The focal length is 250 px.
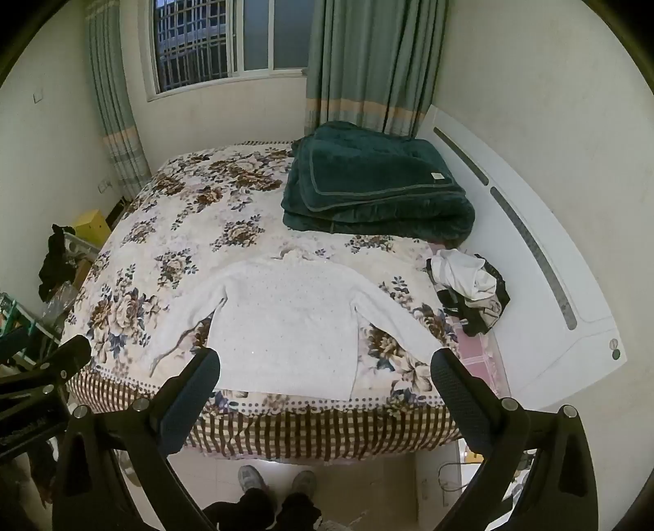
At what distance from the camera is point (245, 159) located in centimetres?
136.6

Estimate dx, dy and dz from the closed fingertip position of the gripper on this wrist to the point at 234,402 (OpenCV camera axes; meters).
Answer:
(-0.256, 0.310, 0.483)

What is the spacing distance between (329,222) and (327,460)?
85.8 centimetres

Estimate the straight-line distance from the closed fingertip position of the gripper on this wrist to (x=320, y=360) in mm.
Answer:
618

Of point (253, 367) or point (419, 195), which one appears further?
point (419, 195)

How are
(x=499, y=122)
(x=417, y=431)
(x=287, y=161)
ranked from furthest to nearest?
1. (x=287, y=161)
2. (x=499, y=122)
3. (x=417, y=431)

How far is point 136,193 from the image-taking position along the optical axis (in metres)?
1.784

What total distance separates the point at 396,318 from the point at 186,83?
2.255 metres

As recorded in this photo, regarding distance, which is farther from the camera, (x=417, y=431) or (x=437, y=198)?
(x=437, y=198)

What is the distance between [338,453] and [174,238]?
3.446 ft

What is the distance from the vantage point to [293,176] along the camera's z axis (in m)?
1.036

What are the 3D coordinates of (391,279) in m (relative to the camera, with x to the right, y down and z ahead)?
(0.245, 0.004, 0.926)

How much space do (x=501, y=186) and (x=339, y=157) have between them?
68.5 centimetres

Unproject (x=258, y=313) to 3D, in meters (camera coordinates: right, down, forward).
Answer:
(-0.219, 0.113, 0.792)

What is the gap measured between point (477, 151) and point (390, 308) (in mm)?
866

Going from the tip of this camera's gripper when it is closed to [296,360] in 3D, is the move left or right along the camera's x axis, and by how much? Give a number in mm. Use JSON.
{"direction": "left", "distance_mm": 86}

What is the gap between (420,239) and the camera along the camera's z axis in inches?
41.71

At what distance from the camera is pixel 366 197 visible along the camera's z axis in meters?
0.899

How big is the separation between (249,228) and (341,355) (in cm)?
65.7

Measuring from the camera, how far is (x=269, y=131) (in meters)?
1.650

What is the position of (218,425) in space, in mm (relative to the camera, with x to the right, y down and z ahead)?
(-301, 408, 572)

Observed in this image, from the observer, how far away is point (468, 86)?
0.900 metres

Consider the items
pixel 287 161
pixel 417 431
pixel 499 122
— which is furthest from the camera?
pixel 287 161

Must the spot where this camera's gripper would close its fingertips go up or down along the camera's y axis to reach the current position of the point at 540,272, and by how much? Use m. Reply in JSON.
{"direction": "up", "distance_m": 0.056}

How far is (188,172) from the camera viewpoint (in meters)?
1.301

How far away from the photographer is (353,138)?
1.201m

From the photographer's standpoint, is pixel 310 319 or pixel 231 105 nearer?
pixel 310 319
